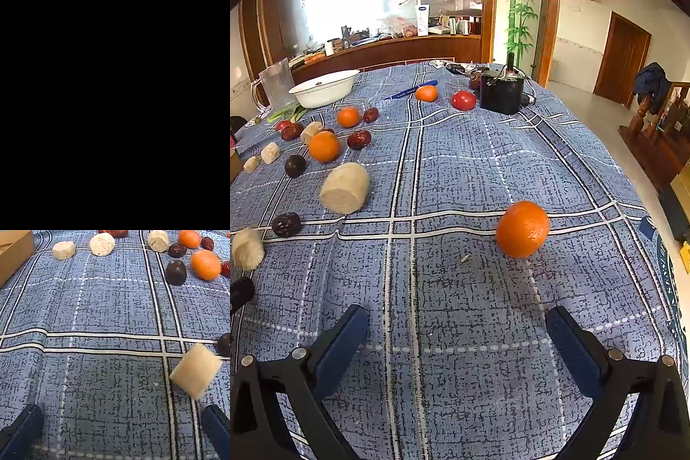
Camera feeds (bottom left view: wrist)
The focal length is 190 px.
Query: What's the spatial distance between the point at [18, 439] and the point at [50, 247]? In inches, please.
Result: 9.8 in
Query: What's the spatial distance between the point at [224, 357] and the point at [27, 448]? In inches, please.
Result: 5.8 in
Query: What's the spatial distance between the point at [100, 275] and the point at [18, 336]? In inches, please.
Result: 4.0 in
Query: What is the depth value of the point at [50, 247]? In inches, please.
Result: 9.3 in
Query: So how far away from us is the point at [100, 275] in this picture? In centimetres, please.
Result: 18.6 cm
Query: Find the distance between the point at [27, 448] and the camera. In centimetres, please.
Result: 8.1 cm
